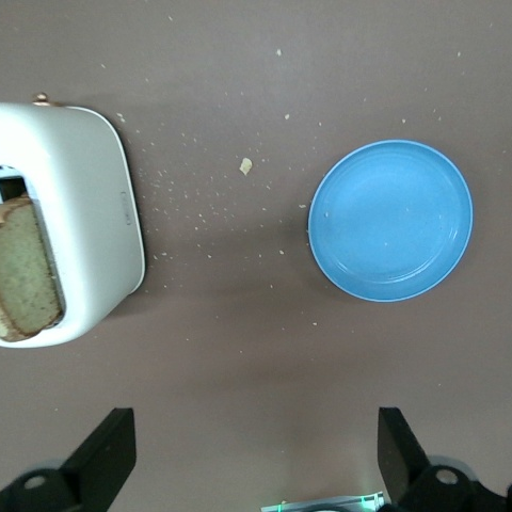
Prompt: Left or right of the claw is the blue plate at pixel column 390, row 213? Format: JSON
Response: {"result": "right"}

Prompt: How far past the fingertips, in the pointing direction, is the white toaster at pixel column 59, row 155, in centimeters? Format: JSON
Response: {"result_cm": 20.0}

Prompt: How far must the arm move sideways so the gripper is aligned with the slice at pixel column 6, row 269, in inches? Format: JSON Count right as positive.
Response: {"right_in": -7.9}

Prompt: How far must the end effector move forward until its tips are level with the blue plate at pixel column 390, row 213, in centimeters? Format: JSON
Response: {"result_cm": 35.6}

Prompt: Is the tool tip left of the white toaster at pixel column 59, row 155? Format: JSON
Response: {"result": false}

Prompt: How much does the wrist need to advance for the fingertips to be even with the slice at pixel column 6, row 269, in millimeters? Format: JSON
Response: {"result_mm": 152}

